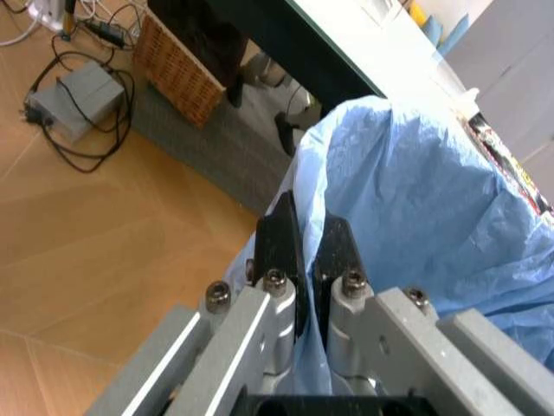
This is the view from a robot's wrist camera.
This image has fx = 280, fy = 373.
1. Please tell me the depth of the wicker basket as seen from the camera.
around 36.6 inches
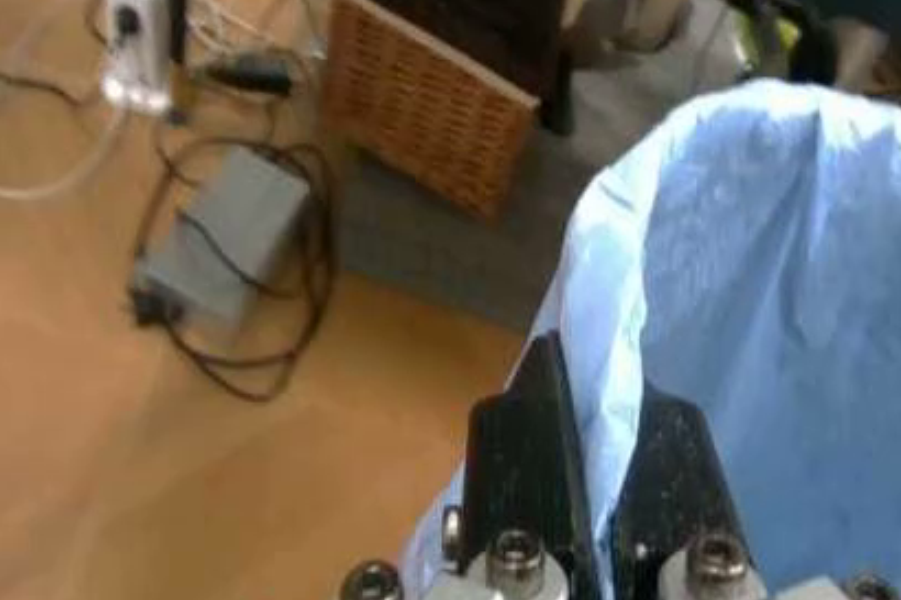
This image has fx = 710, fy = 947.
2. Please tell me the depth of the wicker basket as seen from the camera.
around 38.5 inches
